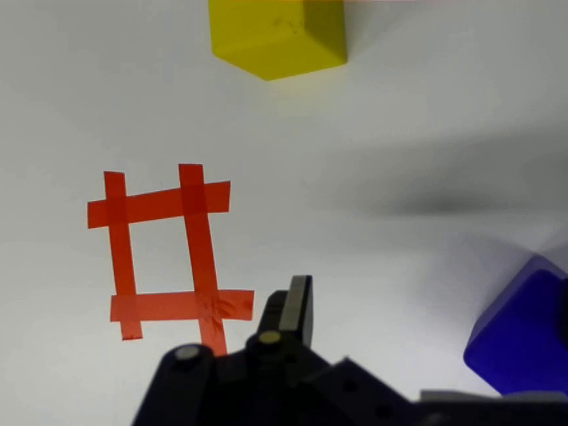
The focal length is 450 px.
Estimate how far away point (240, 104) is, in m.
0.265
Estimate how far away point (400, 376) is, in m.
0.242
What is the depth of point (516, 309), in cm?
17.1
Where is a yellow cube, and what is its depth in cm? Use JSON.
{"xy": [277, 37], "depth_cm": 19.9}
